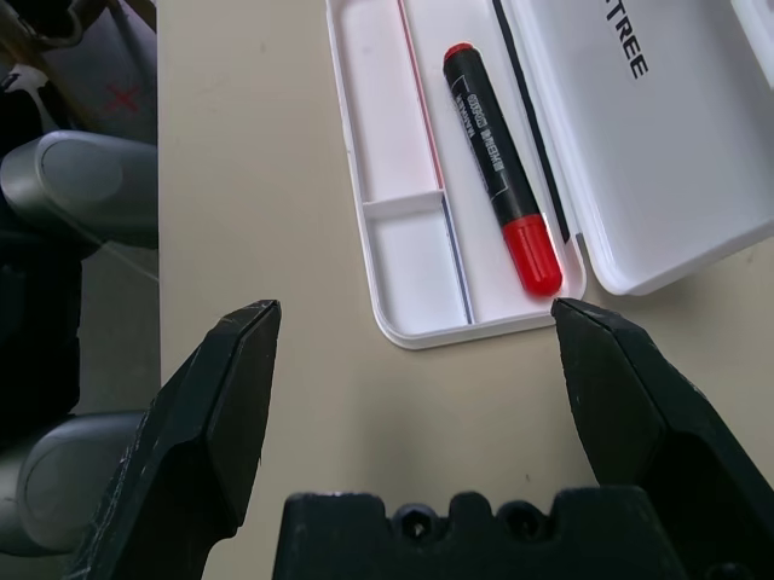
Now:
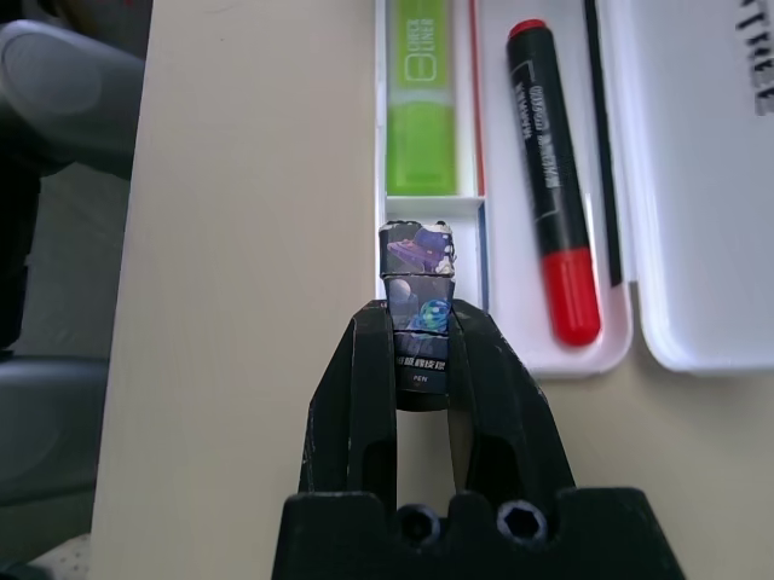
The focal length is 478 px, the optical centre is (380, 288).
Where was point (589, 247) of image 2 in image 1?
[540, 212]
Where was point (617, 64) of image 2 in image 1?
[535, 64]
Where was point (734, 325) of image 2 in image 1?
[655, 244]
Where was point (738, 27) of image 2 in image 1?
[608, 17]
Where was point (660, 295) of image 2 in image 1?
[603, 238]
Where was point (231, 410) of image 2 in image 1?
hidden
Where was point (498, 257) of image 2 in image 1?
[466, 236]
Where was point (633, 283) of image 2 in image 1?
[579, 235]
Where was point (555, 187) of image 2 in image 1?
[502, 170]
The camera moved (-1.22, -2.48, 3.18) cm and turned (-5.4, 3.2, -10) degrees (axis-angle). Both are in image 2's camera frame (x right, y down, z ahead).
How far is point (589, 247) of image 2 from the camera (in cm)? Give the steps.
In image 1: (540, 212)
Lens distortion: small
Corrected for the turn = (540, 212) rotated by (5.4, -3.2, 10) degrees = (528, 194)
Shift in x = 528 − 589 = -61 px
Pixels from centre = 528 − 380 = 148 px
Depth = (focal length × move right − pixels from centre × move ahead) / shift = (478 × (-1.22) − 148 × 3.18) / (-61) = (-583.16 − 470.64) / (-61) = -1053.8 / (-61) = 17.3 cm
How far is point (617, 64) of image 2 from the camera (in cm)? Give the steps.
In image 1: (535, 64)
Lens distortion: small
Corrected for the turn = (535, 64) rotated by (5.4, -3.2, 10) degrees = (554, 41)
Shift in x = 554 − 617 = -63 px
Pixels from centre = 554 − 380 = 174 px
Depth = (focal length × move right − pixels from centre × move ahead) / shift = (478 × (-1.22) − 174 × 3.18) / (-63) = (-583.16 − 553.32) / (-63) = -1136.48 / (-63) = 18.0 cm
